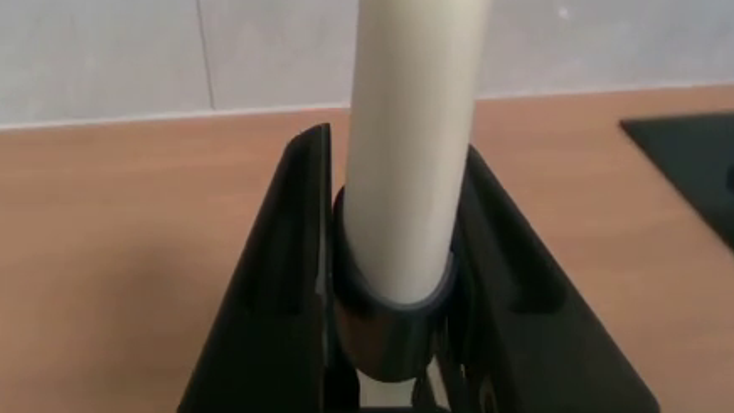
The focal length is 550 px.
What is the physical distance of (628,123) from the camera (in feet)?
2.22

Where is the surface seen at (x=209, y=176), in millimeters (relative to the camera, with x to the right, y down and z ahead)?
(-159, -30, 538)

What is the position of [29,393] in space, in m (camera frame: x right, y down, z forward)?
(-0.228, 0.126, 0.358)

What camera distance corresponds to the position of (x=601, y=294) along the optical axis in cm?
48.0

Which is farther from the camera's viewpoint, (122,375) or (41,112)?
(41,112)

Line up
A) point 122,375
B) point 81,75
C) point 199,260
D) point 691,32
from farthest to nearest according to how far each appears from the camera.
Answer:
point 691,32 → point 81,75 → point 199,260 → point 122,375

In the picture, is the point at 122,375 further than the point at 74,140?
No

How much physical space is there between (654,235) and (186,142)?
1.596ft

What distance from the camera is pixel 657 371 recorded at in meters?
0.43

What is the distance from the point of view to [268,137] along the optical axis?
1.949 ft

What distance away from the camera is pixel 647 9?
630mm

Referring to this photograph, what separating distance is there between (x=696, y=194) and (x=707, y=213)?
29 millimetres

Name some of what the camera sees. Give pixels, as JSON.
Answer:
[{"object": "cream handle", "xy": [418, 85]}]

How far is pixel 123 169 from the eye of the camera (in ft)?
1.74

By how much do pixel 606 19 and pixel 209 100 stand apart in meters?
0.47

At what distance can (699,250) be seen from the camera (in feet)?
1.76

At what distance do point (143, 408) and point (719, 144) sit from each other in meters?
0.68

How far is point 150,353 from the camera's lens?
0.39 metres
